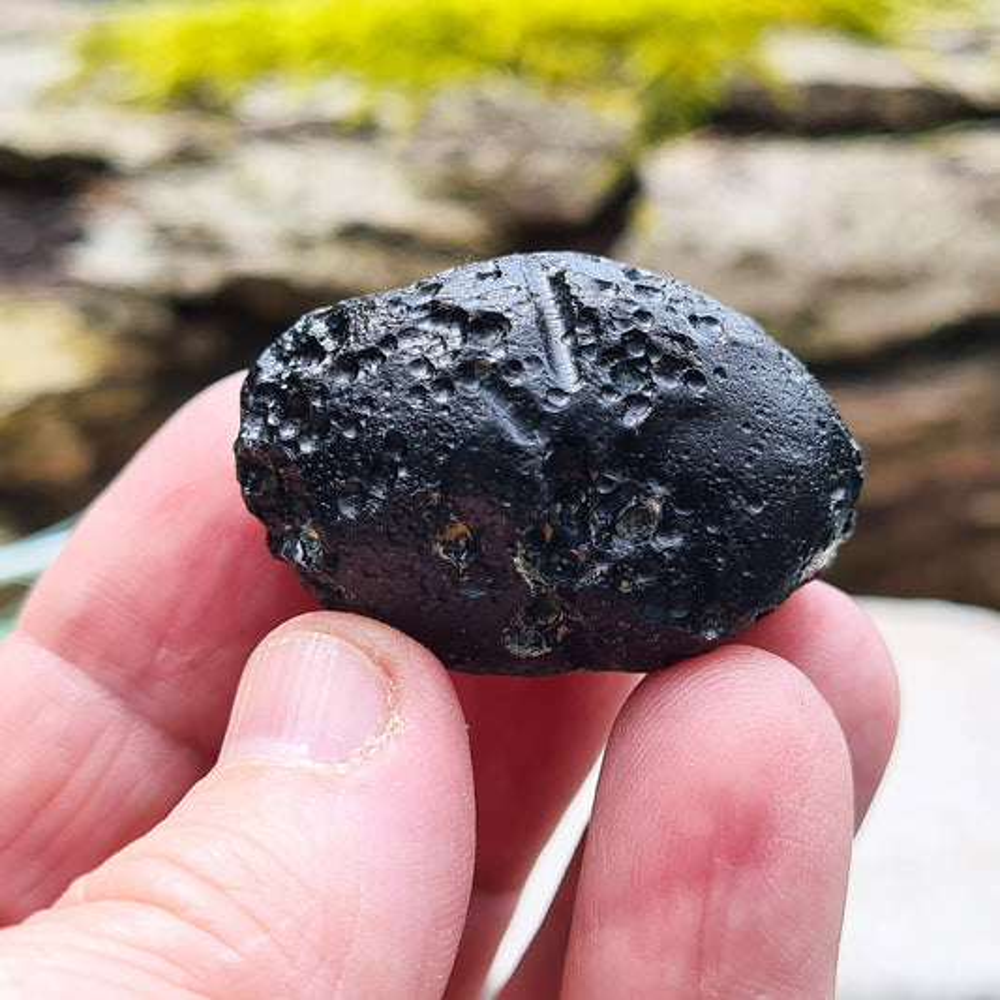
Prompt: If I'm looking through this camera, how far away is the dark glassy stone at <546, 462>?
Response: 4.9 inches.

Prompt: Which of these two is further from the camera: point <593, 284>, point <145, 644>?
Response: Point <145, 644>.

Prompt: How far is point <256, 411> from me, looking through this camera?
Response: 5.2 inches.

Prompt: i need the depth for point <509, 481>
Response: 4.9 inches.

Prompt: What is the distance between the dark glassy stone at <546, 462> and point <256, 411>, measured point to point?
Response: 1.0 inches.

